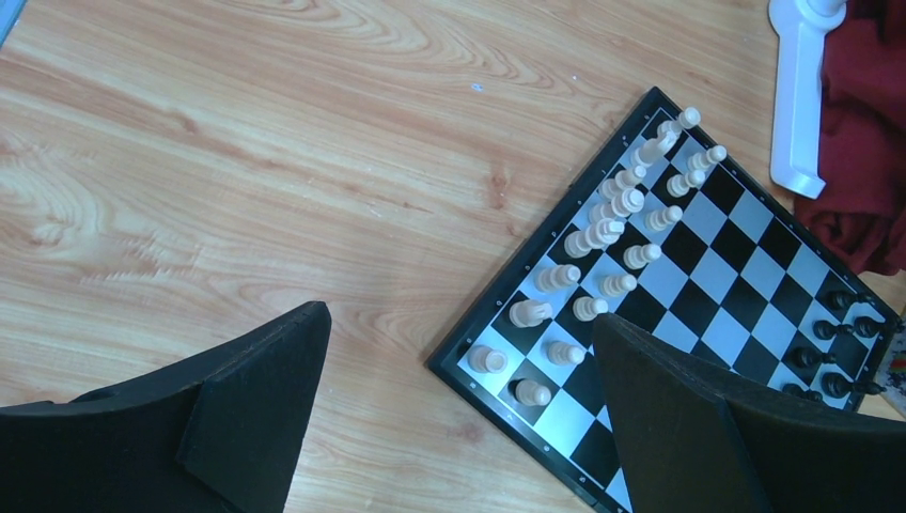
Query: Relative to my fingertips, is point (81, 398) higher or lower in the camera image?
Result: lower
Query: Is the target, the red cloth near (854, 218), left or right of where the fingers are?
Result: right
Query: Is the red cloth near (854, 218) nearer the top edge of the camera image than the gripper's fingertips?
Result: yes
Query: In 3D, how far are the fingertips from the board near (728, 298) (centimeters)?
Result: roughly 27.8 cm
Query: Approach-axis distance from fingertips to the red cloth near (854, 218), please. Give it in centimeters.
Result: roughly 17.7 cm
